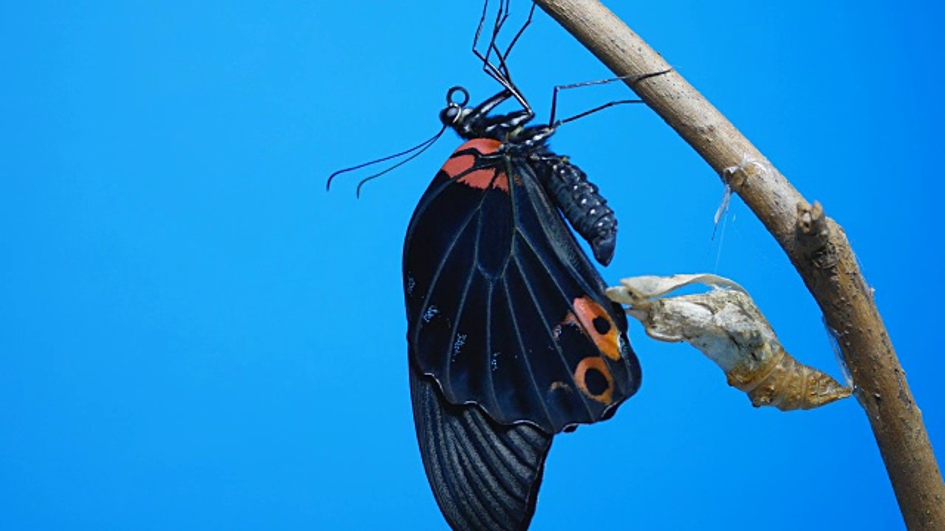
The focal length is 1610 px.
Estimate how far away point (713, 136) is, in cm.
25.3
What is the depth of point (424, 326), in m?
0.265
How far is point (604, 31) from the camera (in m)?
0.257
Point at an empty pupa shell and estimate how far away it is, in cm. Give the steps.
Position in the image: (728, 337)
Edges: (622, 280), (832, 401)
Size in pixels = sqrt((832 - 622)**2 + (401 - 280)**2) = 242 px
Actual size ~ 3.7 cm
Distance = focal length * actual size / size in pixels = 1610 * 3.7 / 242 = 24.6 cm
